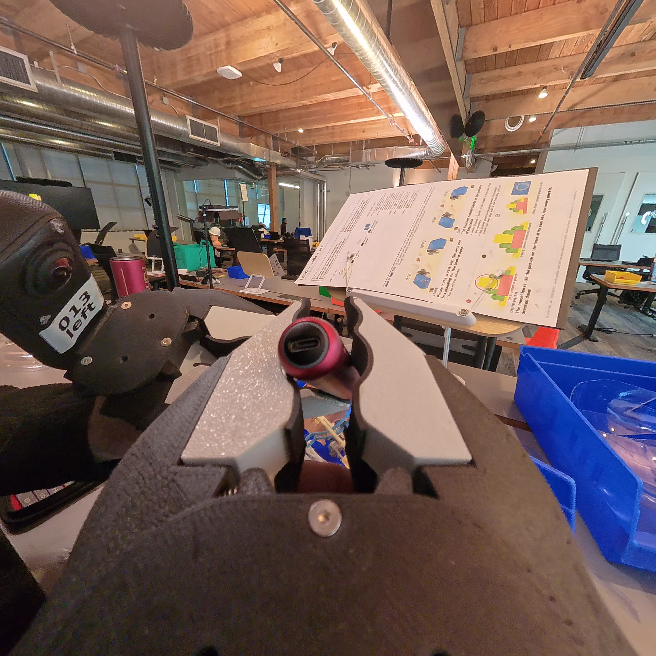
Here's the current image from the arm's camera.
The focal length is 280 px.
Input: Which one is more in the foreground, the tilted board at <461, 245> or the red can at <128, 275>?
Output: The tilted board.
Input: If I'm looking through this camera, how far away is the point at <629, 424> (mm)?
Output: About 368 millimeters.
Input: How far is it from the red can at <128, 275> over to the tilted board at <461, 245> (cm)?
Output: About 64.5 centimeters.
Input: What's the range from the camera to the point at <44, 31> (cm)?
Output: About 308.7 centimeters.
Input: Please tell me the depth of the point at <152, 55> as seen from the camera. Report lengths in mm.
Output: About 3935 millimeters.
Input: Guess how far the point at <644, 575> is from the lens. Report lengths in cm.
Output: About 24.8 centimeters.
